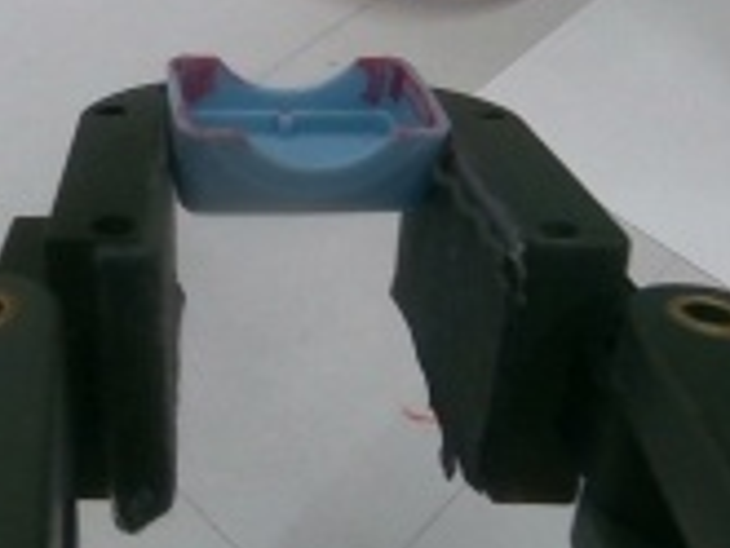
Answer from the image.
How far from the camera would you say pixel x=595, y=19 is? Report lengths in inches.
It's roughly 9.4 in from the lens.
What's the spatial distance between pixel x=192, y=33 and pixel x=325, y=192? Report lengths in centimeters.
15.2 cm
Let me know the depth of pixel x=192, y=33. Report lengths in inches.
Depth: 8.7 in.
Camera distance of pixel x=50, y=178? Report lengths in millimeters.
It's about 192 mm away.
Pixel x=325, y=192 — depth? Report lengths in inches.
I'd say 3.3 in.
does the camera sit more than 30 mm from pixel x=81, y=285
Yes
